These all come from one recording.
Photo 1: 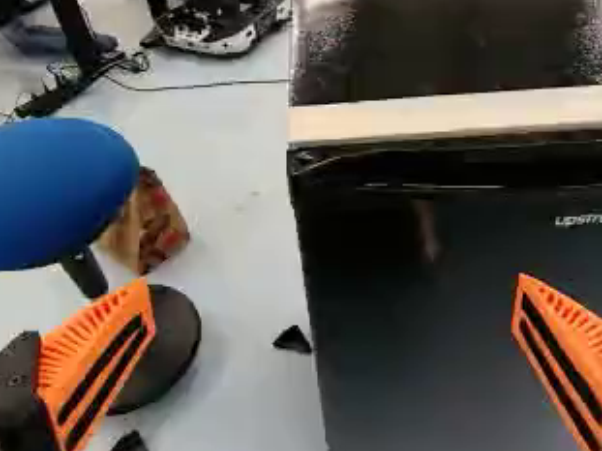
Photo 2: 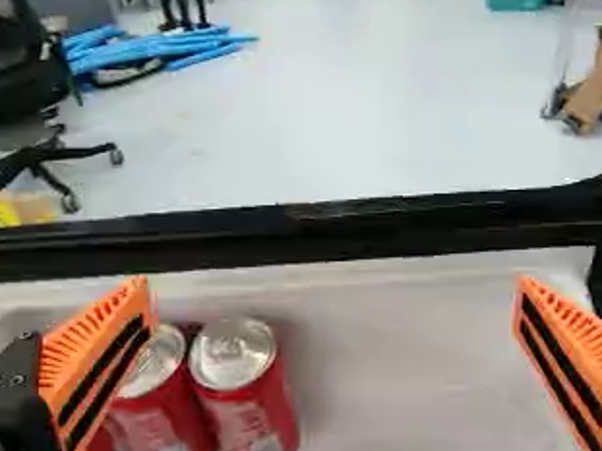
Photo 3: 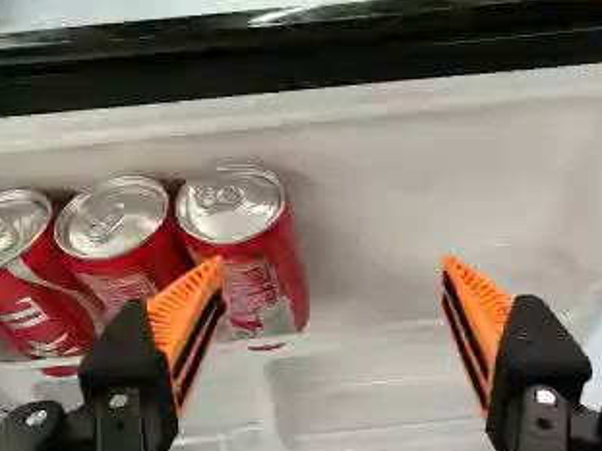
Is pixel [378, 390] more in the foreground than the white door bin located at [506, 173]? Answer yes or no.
no
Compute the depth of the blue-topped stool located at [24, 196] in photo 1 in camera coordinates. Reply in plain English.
Somewhere near 0.64 m.
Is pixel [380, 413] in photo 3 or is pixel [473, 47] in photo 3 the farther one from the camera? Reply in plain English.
Pixel [380, 413] in photo 3, it's more distant.
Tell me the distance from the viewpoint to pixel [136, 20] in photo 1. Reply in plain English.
Approximately 2.58 m.
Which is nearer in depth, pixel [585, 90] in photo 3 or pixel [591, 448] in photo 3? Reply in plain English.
Pixel [591, 448] in photo 3 is in front.
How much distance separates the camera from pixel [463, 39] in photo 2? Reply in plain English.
Roughly 3.12 m from the viewpoint.
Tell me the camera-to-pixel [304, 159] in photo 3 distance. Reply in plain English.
0.24 m, roughly.
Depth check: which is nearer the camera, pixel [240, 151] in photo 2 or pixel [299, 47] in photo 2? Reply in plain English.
Pixel [240, 151] in photo 2.
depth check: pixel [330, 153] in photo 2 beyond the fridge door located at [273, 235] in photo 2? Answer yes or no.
yes
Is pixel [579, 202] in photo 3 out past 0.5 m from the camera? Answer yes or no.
no
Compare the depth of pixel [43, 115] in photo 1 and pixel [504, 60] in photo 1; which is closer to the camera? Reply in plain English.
Going with pixel [504, 60] in photo 1.
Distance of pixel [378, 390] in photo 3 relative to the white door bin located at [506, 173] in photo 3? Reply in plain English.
That's roughly 0.25 m.
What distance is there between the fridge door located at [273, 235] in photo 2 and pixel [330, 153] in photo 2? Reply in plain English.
My estimate is 1.77 m.
